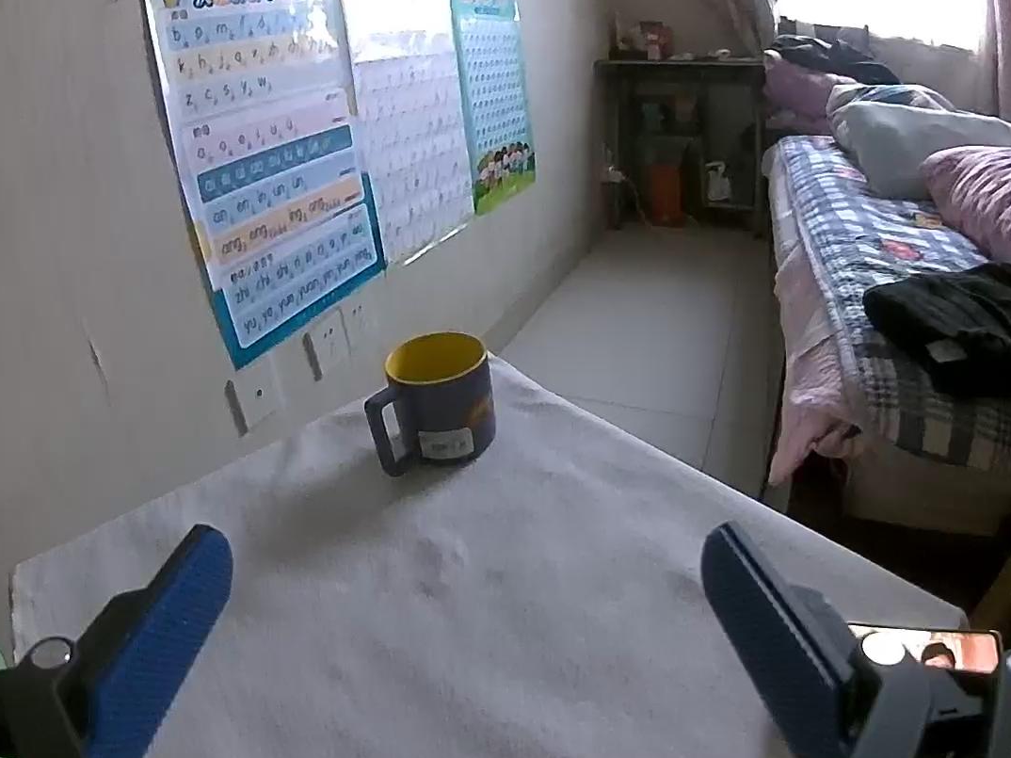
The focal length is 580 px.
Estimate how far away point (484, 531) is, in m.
0.406
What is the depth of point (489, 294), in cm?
148.7
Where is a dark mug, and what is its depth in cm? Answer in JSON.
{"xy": [437, 388], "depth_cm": 44.0}
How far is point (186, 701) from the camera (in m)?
0.290
